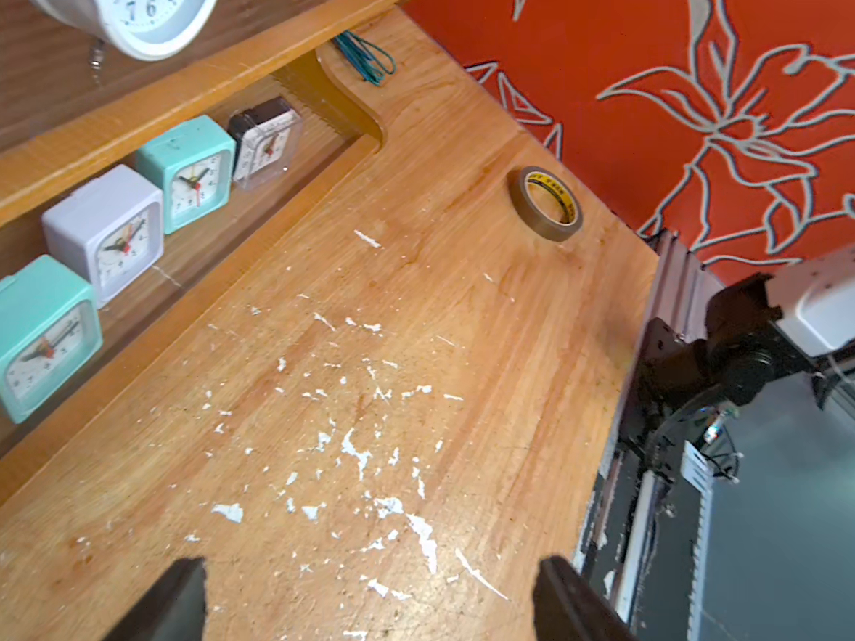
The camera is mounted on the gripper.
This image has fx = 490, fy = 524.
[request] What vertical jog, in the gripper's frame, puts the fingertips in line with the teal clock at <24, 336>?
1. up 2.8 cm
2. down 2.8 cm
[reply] 2. down 2.8 cm
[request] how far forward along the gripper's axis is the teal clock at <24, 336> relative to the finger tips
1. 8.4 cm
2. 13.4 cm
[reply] 2. 13.4 cm
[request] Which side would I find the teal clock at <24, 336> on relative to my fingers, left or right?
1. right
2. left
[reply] 2. left
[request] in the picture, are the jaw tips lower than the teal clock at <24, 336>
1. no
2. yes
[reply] 2. yes
